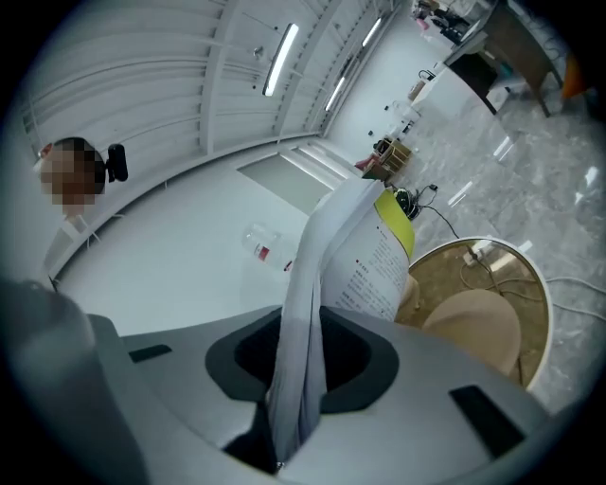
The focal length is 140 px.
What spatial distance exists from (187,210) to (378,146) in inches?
163.57

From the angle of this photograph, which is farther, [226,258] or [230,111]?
[230,111]

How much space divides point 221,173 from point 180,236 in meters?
1.209

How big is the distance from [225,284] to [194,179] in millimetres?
1612

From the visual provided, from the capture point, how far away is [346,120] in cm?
472.6

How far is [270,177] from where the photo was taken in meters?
2.585

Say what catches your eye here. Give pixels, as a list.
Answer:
- book (352, 249)

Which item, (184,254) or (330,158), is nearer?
(184,254)

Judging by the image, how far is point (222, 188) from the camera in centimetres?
176.9

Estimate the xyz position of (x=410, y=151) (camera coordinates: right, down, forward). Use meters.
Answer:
(2.507, -2.010, 2.606)

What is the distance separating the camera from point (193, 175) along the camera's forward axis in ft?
5.617

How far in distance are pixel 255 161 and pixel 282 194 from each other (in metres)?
1.111

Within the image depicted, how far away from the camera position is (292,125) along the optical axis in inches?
139.49

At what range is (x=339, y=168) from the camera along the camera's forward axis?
3.953 metres

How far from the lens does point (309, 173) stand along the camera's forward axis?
10.826 ft

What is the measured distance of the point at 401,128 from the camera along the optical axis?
4.046 m

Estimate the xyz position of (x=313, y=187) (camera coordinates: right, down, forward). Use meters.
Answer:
(0.213, -1.053, 2.952)

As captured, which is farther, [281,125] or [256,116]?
[281,125]
